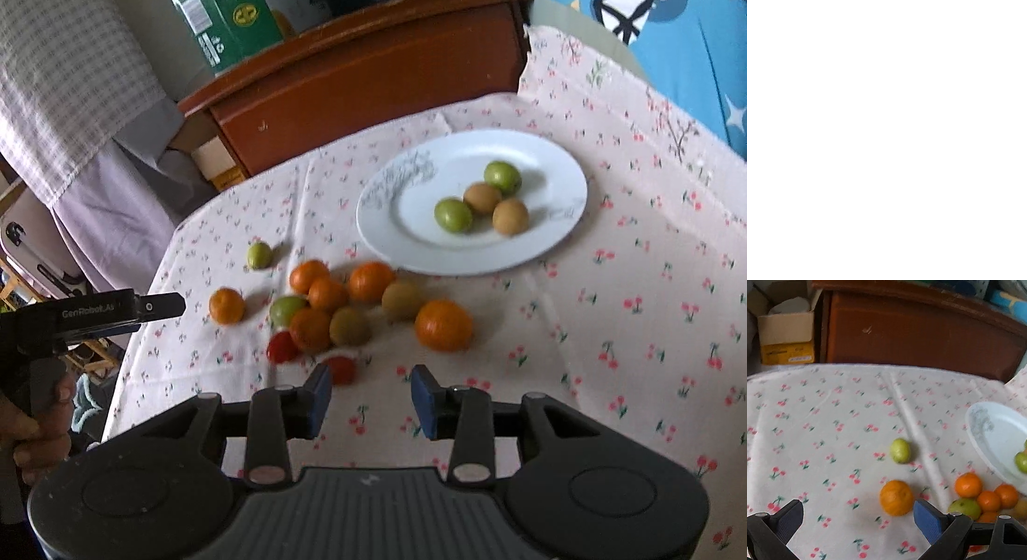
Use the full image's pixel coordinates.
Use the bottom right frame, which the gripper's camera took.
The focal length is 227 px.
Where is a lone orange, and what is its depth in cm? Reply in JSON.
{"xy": [895, 497], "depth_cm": 20.3}
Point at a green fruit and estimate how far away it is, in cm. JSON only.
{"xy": [900, 450], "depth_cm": 25.3}
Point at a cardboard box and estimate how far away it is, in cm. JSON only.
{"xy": [786, 327], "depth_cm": 43.1}
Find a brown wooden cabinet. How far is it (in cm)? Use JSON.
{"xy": [919, 330], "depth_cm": 35.6}
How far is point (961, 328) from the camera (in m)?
0.355
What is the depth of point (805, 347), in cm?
48.8
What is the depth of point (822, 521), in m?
0.202
